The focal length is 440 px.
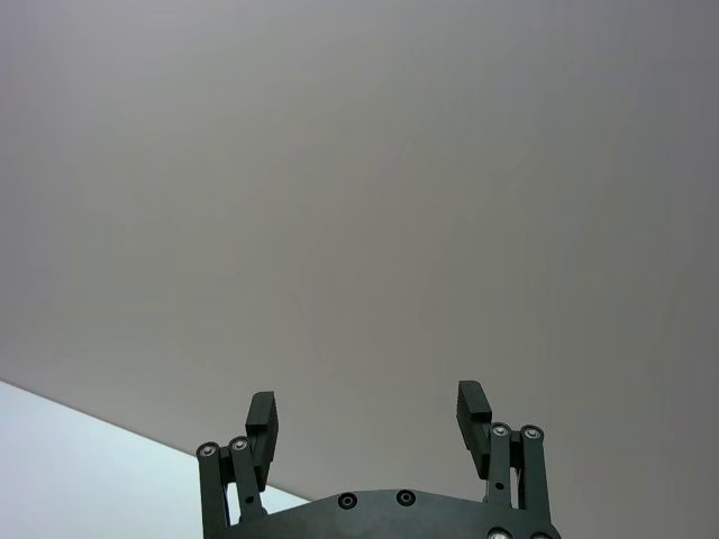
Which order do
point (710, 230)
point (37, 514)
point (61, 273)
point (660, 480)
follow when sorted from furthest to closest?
point (61, 273)
point (37, 514)
point (660, 480)
point (710, 230)

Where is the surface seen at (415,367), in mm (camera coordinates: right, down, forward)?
(50, 85, 383)

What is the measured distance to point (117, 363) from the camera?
566mm

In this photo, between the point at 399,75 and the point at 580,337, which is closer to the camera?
the point at 580,337

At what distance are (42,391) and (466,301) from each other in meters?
0.653

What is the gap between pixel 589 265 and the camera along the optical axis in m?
0.310

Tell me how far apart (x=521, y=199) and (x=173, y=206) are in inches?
14.21

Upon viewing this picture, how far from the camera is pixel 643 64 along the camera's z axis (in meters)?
0.281

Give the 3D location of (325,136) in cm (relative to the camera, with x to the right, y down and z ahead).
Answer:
(-2.8, -11.9, 39.5)

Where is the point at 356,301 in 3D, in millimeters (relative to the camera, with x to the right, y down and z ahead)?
(0, 29, 402)

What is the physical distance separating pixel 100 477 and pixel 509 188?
0.487m

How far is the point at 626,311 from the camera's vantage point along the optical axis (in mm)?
302

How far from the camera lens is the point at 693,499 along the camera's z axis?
0.297 meters

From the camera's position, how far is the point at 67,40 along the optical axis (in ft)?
1.674

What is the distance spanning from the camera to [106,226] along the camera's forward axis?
536 millimetres

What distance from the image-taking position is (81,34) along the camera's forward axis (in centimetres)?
49.8

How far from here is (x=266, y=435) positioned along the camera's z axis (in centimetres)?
14.9

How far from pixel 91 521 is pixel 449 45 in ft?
1.679

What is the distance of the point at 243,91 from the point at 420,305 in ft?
0.871

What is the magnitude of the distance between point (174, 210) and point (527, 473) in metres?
0.454

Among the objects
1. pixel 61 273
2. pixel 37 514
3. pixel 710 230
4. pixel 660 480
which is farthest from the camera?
pixel 61 273

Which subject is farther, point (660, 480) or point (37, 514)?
point (37, 514)

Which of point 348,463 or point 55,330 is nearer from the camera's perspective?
point 348,463
